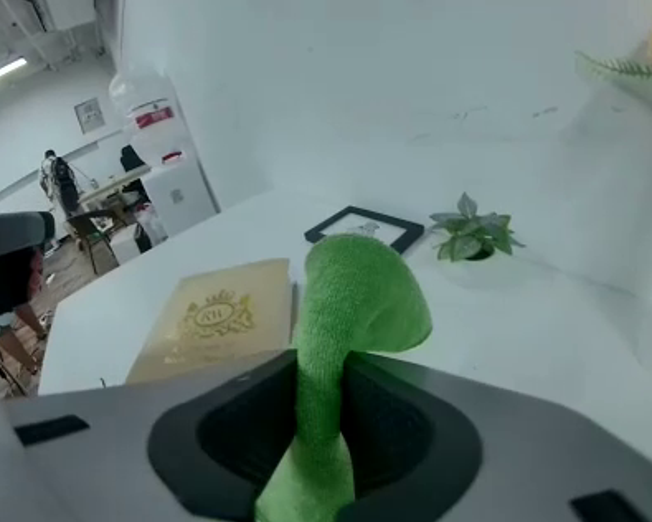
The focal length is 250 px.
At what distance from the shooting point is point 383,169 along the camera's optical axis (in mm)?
362

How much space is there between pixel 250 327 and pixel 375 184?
293 mm

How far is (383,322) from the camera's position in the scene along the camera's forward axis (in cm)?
11.3

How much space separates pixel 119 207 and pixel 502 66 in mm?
4864

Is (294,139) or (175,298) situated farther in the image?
(294,139)

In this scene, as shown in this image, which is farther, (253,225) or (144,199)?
(144,199)

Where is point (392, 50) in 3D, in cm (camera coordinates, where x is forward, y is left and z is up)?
(23.9, -8.3, 25.6)

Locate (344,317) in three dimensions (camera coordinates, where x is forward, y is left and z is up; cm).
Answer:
(10.0, -0.7, -2.3)

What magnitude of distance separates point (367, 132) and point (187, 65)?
86.1 cm

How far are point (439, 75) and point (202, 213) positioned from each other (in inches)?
50.90

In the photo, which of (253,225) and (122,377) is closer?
(122,377)

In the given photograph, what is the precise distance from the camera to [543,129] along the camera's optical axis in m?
0.179

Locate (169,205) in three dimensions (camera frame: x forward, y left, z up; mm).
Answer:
(1120, 793, 262)

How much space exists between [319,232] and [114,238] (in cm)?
288.5

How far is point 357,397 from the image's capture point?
8.8 cm

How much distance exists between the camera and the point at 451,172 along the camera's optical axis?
0.285 metres

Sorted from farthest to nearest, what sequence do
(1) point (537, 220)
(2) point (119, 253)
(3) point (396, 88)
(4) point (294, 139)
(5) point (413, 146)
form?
1. (2) point (119, 253)
2. (4) point (294, 139)
3. (5) point (413, 146)
4. (3) point (396, 88)
5. (1) point (537, 220)

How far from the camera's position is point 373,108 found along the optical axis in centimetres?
31.0

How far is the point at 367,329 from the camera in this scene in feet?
0.354

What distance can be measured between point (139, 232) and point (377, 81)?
282.9 cm

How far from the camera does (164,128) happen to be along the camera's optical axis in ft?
3.211

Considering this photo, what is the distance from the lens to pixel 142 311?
0.341 metres

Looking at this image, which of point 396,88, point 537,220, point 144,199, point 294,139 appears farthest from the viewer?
point 144,199
